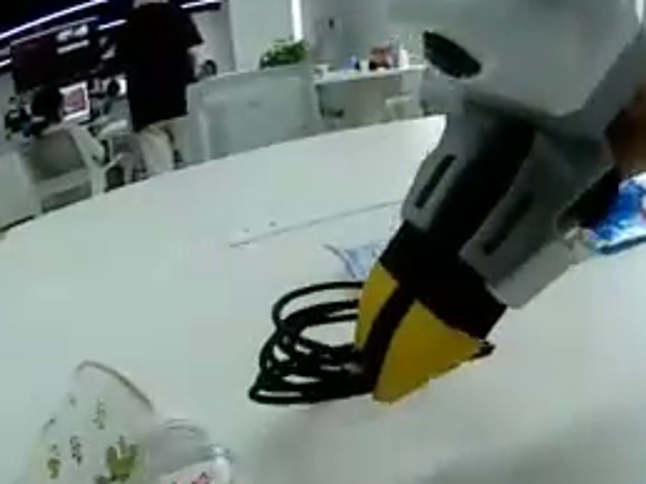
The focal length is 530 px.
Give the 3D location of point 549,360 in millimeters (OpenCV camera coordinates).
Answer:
(144, 73, 306)

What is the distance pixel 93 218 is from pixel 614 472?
2.978ft

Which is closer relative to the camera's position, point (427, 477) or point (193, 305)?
point (427, 477)

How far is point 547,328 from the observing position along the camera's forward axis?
342 mm

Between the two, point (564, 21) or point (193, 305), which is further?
point (193, 305)

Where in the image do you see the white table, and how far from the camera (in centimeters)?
(629, 435), 23.0 centimeters

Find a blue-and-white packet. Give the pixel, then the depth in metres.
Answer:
[629, 218], 0.493 metres

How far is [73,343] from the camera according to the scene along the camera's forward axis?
1.498 ft

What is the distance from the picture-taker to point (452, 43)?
6.07 inches

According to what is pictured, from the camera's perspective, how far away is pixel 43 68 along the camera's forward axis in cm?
297.9

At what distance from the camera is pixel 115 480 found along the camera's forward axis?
23.5cm

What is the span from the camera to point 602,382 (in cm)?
27.6

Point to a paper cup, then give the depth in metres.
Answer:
[86,455], 0.227 metres

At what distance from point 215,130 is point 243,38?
171.50 inches

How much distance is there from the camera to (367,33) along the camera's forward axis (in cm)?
551.4

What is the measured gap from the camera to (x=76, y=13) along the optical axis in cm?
540.0

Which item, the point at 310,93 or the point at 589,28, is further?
the point at 310,93

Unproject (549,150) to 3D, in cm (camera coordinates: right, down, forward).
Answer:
(7.7, -3.4, 17.0)

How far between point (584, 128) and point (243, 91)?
177.2 centimetres

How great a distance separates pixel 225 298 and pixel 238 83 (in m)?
1.480

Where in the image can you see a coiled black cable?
(300, 340)
